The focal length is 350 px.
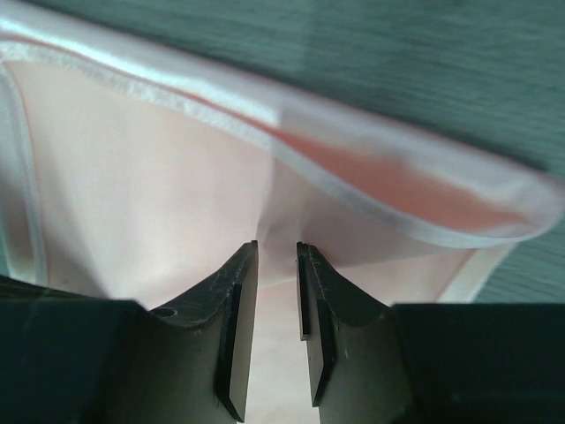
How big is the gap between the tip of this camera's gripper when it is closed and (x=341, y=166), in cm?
4.6

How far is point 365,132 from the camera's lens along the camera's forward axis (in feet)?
0.413

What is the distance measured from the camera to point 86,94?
16.0 cm

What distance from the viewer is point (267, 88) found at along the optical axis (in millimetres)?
131

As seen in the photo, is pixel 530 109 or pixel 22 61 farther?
pixel 22 61

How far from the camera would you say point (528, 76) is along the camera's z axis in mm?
106

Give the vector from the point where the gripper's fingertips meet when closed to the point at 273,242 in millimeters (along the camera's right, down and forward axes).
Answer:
(-2, -3, 14)

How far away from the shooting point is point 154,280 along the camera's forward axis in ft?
0.649

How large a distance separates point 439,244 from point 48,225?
21.4 cm

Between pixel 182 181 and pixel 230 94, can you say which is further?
pixel 182 181

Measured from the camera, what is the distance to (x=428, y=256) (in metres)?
0.141

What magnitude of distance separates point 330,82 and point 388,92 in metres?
0.021

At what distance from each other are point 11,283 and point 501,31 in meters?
0.241

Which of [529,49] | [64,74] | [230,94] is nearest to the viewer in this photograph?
[529,49]

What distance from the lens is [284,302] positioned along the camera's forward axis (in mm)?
176

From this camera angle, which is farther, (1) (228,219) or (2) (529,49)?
(1) (228,219)

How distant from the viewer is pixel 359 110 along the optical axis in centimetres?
12.6

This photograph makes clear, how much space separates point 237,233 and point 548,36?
0.442 feet

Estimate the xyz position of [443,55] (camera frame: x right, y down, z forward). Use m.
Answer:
(0.052, -0.051, 0.111)

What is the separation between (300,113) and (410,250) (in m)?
0.072

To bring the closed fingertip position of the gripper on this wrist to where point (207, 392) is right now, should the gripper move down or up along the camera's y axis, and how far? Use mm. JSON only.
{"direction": "down", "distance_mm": 17}

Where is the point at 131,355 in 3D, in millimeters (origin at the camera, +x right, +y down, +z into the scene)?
(-17, 16, 39)

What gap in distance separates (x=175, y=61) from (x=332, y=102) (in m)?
0.065

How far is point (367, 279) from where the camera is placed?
15.6 centimetres

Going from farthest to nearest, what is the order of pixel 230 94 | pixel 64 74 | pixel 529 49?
pixel 64 74
pixel 230 94
pixel 529 49

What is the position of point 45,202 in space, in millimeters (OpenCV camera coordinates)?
(-138, -5, 199)

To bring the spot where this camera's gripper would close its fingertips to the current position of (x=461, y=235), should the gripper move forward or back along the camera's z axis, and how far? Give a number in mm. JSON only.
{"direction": "back", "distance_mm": 18}
